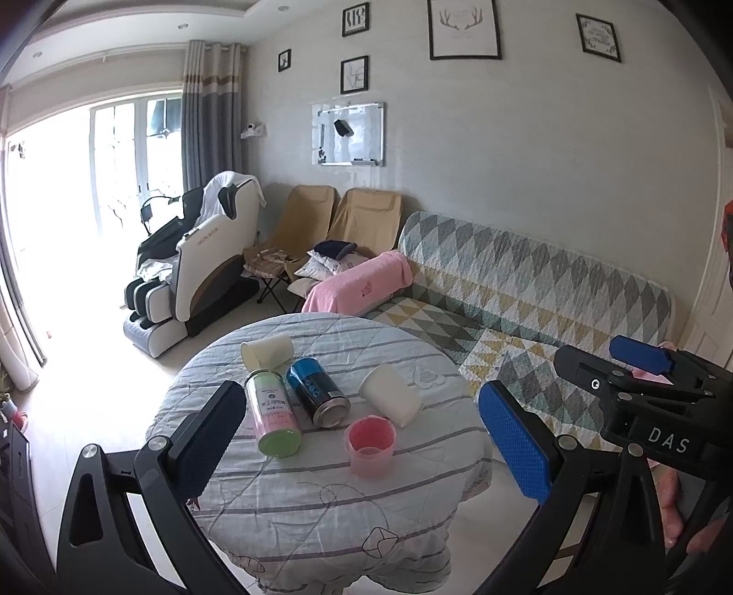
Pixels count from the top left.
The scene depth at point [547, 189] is 1.13 m.
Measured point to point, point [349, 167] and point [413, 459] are 1.90 m apart.
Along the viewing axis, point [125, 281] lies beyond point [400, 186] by 0.38 m.
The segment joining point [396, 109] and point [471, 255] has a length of 1.02 m.
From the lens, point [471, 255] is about 1.34 m away.
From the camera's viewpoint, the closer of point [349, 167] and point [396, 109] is point [396, 109].
